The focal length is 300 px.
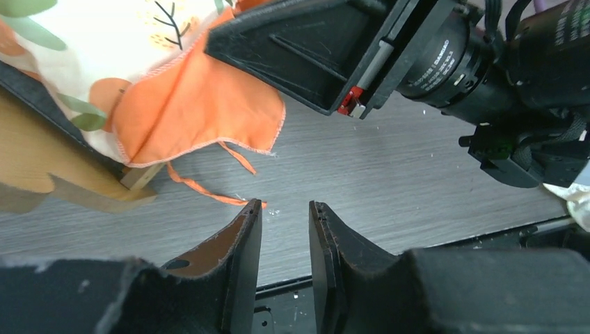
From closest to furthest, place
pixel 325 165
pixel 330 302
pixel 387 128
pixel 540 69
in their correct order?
1. pixel 330 302
2. pixel 540 69
3. pixel 325 165
4. pixel 387 128

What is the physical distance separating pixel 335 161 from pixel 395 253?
0.15 meters

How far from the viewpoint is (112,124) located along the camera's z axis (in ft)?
0.61

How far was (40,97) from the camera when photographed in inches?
8.95

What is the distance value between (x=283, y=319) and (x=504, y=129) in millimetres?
296

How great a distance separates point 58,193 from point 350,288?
0.14 metres

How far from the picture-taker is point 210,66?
6.91 inches

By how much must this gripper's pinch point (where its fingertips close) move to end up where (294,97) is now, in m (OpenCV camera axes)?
(0.003, -0.059, 0.025)

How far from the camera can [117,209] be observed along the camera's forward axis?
0.566ft

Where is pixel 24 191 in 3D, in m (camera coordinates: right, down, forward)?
(-0.086, 0.007, 0.095)

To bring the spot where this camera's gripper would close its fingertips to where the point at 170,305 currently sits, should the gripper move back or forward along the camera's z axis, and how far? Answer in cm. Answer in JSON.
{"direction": "back", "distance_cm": 10.7}

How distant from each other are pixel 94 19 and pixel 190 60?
5.8 centimetres

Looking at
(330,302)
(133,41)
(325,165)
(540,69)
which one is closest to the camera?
(330,302)

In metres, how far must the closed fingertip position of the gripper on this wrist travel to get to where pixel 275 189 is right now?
0.20

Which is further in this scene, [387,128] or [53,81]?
[387,128]

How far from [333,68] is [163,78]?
3.84 inches

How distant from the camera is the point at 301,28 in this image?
6.17 inches

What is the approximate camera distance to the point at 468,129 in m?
0.45

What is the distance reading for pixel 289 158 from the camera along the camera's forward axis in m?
0.36

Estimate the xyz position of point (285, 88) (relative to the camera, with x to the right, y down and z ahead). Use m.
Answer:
(-0.005, -0.045, 0.172)

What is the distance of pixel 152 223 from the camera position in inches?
12.29

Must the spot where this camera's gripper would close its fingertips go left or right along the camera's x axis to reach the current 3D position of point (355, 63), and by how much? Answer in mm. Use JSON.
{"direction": "right", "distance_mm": 36}

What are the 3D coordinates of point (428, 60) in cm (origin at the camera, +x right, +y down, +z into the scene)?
(7.6, -6.1, 16.9)

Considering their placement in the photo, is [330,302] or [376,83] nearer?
[330,302]

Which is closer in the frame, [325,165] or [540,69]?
[540,69]

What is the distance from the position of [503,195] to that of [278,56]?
46.3 cm

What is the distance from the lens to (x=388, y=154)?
0.40 m
